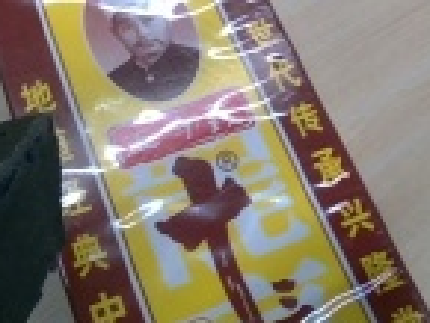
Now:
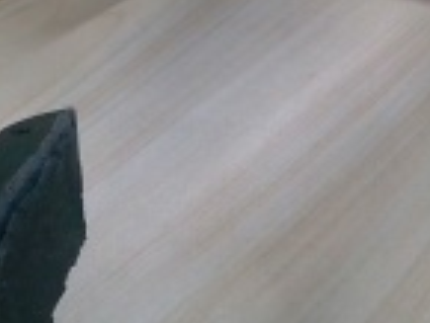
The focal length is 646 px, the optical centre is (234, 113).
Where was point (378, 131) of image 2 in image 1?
out of view
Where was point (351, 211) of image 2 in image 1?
out of view
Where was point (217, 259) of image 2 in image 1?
out of view
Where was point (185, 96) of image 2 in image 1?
out of view
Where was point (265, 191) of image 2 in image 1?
out of view
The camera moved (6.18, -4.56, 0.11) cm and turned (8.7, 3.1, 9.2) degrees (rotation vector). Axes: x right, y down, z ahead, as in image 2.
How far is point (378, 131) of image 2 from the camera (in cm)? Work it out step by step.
Same point in image 1: out of view, so can't triangulate
Depth by eye ≈ 21.2 cm
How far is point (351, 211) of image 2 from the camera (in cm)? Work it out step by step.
Same point in image 1: out of view, so can't triangulate
Depth by eye ≈ 19.4 cm
